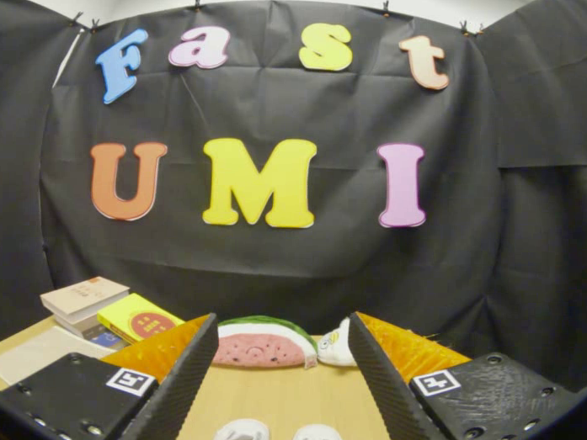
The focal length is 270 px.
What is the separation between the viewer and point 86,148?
801 millimetres

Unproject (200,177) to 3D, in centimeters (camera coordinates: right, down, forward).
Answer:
(-30.0, -15.0, 82.4)

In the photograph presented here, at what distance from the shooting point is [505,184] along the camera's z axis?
77.3cm

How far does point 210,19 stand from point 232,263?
1.105m

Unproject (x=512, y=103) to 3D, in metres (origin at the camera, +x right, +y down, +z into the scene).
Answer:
(0.832, -0.473, 0.668)

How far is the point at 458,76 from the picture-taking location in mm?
779

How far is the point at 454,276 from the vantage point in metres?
0.828

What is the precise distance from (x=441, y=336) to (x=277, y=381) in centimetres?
72.1

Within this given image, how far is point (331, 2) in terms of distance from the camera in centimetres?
75.9

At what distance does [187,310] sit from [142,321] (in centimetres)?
25.4

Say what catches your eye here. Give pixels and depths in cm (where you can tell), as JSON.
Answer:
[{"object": "watermelon-slice toy", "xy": [261, 344], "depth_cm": 54.4}, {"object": "pale sheet", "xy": [37, 354]}]

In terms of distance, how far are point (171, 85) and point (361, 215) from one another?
85.1 cm

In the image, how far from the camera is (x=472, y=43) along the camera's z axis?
2.439 feet

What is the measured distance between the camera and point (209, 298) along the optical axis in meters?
0.828

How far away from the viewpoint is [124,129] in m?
0.812
